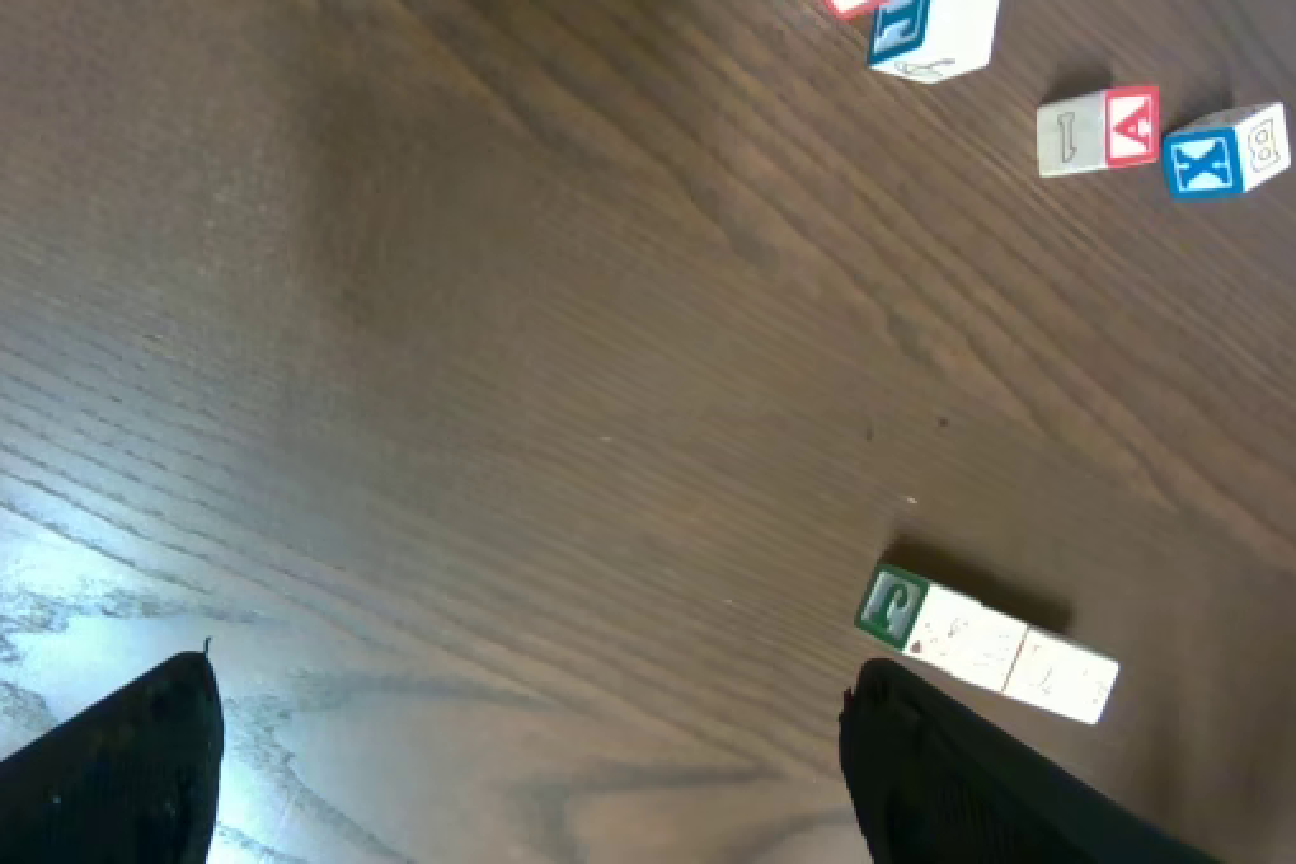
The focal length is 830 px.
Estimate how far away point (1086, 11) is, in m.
0.34
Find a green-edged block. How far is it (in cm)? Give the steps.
Location: (888, 613)
Endpoints: (877, 638), (904, 573)
Apparent size = √((904 - 877)² + (638 - 573)²) = 70 px
Actual size ≈ 2.9 cm
Depth = focal length × actual size / apparent size = 830 × 2.9 / 70 = 34.4 cm
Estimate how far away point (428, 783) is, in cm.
29.4
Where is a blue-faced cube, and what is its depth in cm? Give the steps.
Location: (1226, 153)
Endpoints: (1219, 113), (1233, 193)
Apparent size = √((1233 - 1219)² + (193 - 113)²) = 81 px
Actual size ≈ 3.4 cm
Depth = focal length × actual size / apparent size = 830 × 3.4 / 81 = 34.8 cm
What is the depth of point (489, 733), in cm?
29.9
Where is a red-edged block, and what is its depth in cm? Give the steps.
Location: (1134, 100)
Endpoints: (1133, 87), (1133, 163)
Apparent size = 163 - 87 = 76 px
Actual size ≈ 2.9 cm
Depth = focal length × actual size / apparent size = 830 × 2.9 / 76 = 31.7 cm
